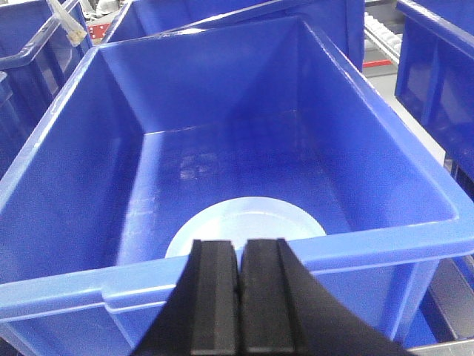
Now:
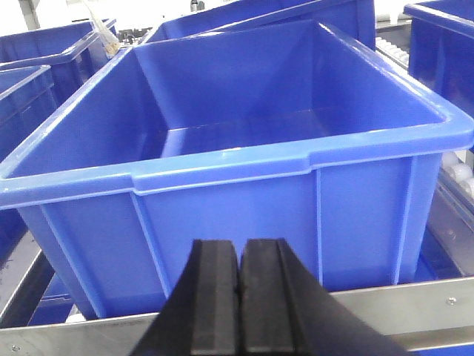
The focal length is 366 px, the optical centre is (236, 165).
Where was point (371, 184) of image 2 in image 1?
[369, 276]
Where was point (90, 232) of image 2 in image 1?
[62, 330]
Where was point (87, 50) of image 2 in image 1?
[48, 42]
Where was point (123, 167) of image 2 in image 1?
[92, 277]
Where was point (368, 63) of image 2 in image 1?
[361, 99]
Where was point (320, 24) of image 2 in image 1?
[306, 25]
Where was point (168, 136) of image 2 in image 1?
[144, 142]
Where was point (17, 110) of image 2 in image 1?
out of view
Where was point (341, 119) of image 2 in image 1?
[329, 138]
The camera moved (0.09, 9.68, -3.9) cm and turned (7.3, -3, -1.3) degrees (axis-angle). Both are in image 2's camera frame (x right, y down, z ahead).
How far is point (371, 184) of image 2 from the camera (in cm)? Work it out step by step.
Same point in image 1: (369, 276)
Lens distortion: small
With the camera's turn undone = (369, 276) rotated by (-7.3, 3, 1.3) degrees = (395, 336)
Disparity in y = 336 - 184 = 152 px
Pixels from centre = 336 - 165 = 171 px
Depth = (focal length * move down - pixels from centre * move ahead) / disparity = (366 * 9.68 - 171 * (-3.9)) / 152 = (3542.88 - (-666.9)) / 152 = 4209.78 / 152 = 27.7 cm
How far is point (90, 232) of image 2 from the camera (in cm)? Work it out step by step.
Same point in image 1: (62, 330)
Lens distortion: small
With the camera's turn undone = (62, 330) rotated by (-7.3, 3, 1.3) degrees = (70, 381)
Disparity in y = 381 - 232 = 149 px
Pixels from centre = 381 - 165 = 216 px
Depth = (focal length * move down - pixels from centre * move ahead) / disparity = (366 * 9.68 - 216 * (-3.9)) / 149 = (3542.88 - (-842.4)) / 149 = 4385.28 / 149 = 29.4 cm
